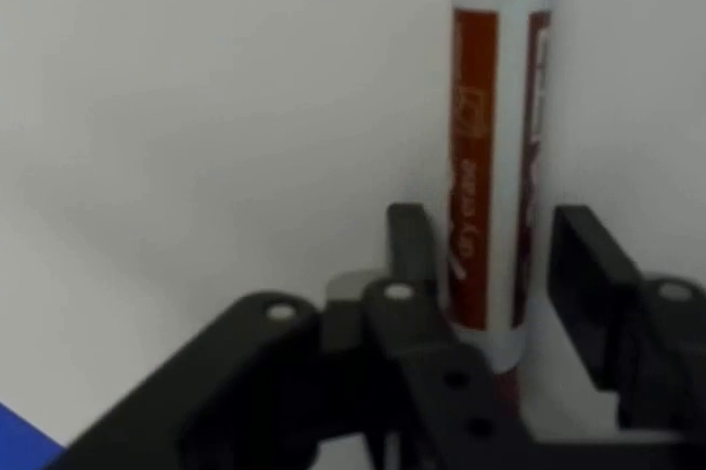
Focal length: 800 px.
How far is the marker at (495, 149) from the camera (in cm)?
15.5
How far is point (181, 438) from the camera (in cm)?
9.3
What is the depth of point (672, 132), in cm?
16.1
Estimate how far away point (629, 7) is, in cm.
15.4
